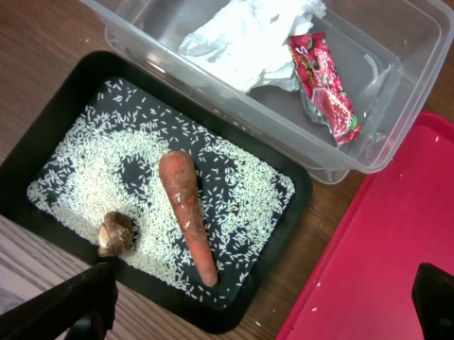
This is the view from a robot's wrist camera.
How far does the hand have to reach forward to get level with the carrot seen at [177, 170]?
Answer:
Roughly 203 millimetres.
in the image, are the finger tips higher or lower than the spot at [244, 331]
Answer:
Higher.
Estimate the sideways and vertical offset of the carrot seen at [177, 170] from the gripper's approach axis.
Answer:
89 millimetres left and 62 millimetres down.
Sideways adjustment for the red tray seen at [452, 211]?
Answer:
228 millimetres right.
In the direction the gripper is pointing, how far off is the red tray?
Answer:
Roughly 245 millimetres.
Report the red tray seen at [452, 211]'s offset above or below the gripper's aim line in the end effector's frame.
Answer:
137 millimetres down.
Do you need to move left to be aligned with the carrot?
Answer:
Yes.
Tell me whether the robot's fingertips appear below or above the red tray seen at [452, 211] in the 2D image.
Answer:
Below.
